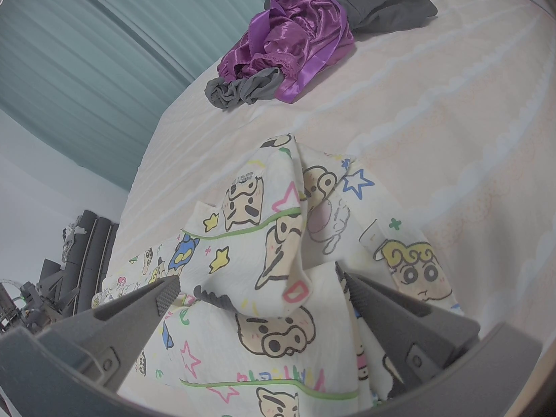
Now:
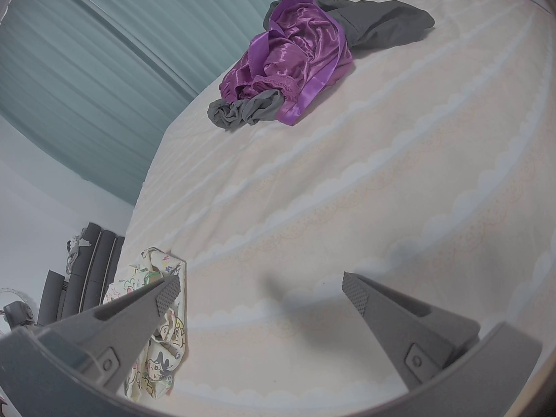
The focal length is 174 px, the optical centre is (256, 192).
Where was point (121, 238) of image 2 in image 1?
[116, 225]
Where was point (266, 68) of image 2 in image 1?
[266, 46]
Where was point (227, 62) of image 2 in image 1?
[226, 48]
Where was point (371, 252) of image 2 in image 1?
[372, 224]
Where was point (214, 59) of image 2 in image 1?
[214, 45]
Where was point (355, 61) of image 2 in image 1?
[356, 43]
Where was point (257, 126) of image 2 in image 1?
[255, 105]
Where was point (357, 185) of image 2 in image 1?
[357, 158]
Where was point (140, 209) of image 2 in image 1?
[135, 193]
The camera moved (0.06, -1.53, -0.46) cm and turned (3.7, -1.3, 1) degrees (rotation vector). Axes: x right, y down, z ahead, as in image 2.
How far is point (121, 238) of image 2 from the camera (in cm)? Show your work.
Match in image 1: (116, 225)
Lens distortion: too large to triangulate
Estimated depth ≈ 164.4 cm
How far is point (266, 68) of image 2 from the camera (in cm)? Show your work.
Match in image 1: (266, 46)
Lens distortion: too large to triangulate
Estimated depth ≈ 22.0 cm
